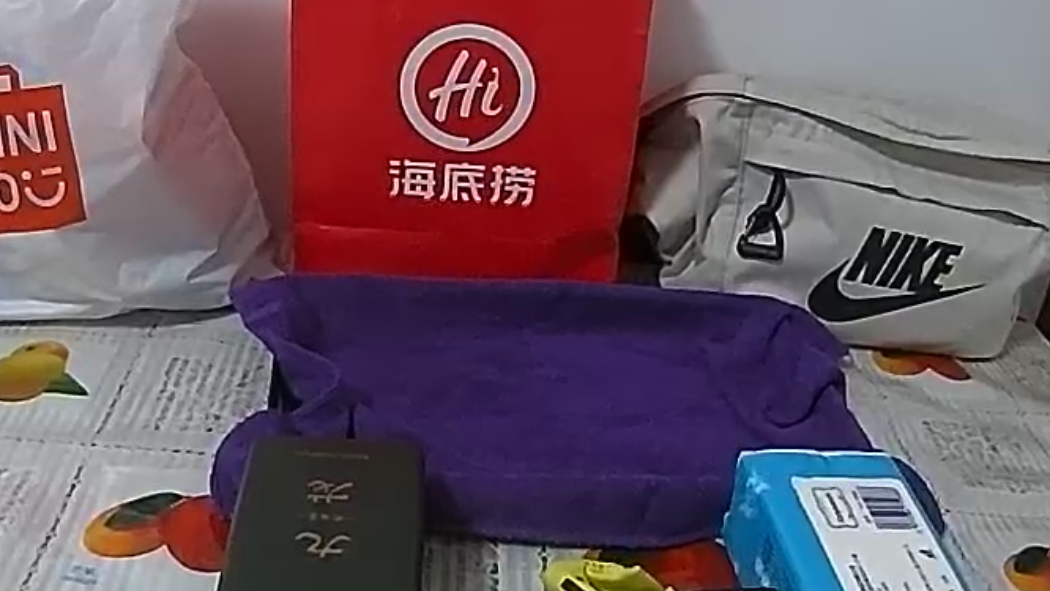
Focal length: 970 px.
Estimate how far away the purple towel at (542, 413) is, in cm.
56.4
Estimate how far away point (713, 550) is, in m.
0.486
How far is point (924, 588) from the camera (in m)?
0.387
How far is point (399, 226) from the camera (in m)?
0.646
